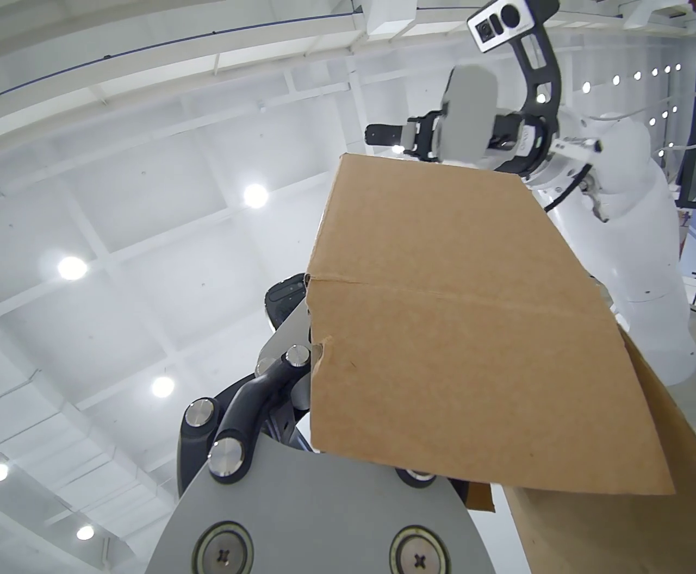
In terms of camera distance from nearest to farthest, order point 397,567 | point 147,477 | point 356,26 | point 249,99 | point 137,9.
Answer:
point 397,567 → point 137,9 → point 356,26 → point 249,99 → point 147,477

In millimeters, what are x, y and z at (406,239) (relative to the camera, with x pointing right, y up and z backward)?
(20, 11, -71)

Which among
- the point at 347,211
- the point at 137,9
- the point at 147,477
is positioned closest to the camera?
the point at 347,211

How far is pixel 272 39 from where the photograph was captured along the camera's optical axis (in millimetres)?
2757

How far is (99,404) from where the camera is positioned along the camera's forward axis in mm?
3965

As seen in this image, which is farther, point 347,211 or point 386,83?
point 386,83

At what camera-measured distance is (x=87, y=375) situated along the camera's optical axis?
12.445 feet

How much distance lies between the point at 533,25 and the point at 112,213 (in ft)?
14.488

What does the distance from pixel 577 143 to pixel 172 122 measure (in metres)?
4.160

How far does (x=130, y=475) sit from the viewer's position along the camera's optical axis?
4.108 metres

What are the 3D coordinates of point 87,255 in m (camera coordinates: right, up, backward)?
(-3.232, 0.335, -3.372)

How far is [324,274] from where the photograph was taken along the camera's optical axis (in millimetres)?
61

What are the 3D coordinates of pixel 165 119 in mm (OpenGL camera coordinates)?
(-2067, 2009, -3148)

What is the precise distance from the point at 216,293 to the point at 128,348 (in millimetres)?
1512

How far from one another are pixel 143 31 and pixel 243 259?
109.91 inches

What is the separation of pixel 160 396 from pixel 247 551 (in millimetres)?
5375

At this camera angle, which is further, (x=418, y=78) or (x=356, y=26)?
(x=418, y=78)

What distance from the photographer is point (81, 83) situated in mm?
2370

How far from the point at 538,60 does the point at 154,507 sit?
22.372 ft

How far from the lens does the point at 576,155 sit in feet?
0.672

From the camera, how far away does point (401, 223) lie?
0.076 meters

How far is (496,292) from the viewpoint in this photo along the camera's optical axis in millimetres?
58

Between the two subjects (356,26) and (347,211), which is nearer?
(347,211)
